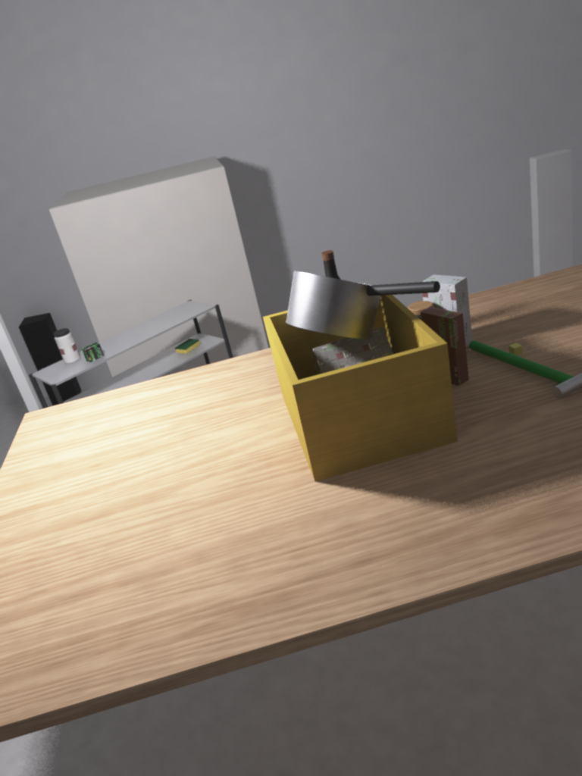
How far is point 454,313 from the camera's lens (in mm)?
1413

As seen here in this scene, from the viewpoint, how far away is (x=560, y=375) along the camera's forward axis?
1.368m

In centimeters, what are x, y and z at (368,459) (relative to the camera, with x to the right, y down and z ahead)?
(15.4, 14.2, 125.0)

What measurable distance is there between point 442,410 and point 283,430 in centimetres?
38.8

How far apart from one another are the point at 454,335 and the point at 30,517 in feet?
3.307

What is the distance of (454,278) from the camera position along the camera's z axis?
5.190 feet

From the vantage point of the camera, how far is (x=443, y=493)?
113.5 centimetres

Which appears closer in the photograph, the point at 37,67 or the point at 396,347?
the point at 396,347

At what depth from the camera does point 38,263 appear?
4.002 meters

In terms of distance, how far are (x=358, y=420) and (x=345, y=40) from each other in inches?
115.83

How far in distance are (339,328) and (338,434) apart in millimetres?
239

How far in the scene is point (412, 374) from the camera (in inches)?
46.73

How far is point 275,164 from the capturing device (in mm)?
3704

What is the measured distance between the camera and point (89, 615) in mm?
1048

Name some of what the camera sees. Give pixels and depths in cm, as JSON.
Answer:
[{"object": "hammer", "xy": [533, 367], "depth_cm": 142.8}]

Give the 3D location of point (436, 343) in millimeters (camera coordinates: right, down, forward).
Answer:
(273, -83, 1180)

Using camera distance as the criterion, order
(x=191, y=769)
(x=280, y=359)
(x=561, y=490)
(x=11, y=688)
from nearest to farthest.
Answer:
(x=11, y=688) < (x=561, y=490) < (x=280, y=359) < (x=191, y=769)
